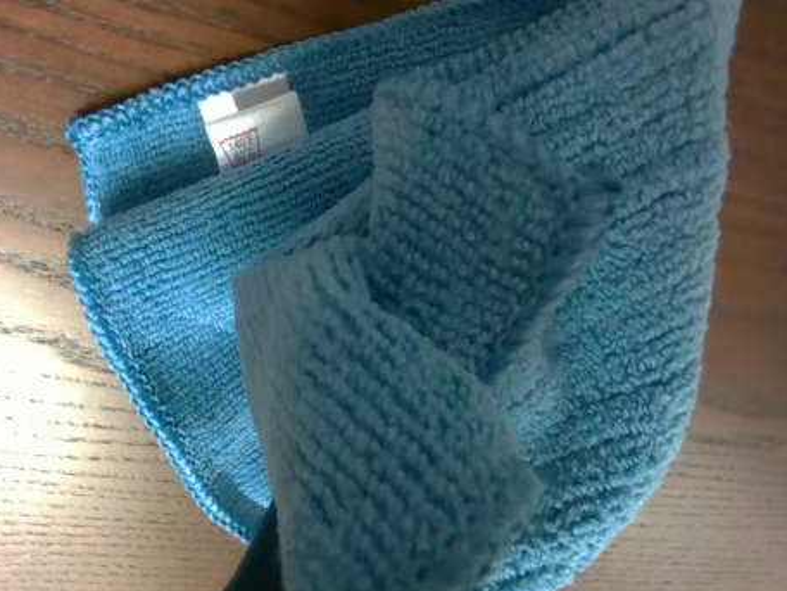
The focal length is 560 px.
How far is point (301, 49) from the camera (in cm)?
12.5
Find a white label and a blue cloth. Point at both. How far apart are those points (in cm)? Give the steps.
White label: at (256, 127), depth ~ 12.7 cm
Blue cloth: at (485, 301), depth ~ 8.1 cm
Gap across the image ~ 5.5 cm
Depth gap = 12.7 - 8.1 = 4.6 cm
Distance = sqrt(gap across the image**2 + depth gap**2) = sqrt(5.5**2 + 4.6**2) = 7.2 cm
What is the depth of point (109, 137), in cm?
12.5
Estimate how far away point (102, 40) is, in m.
0.120
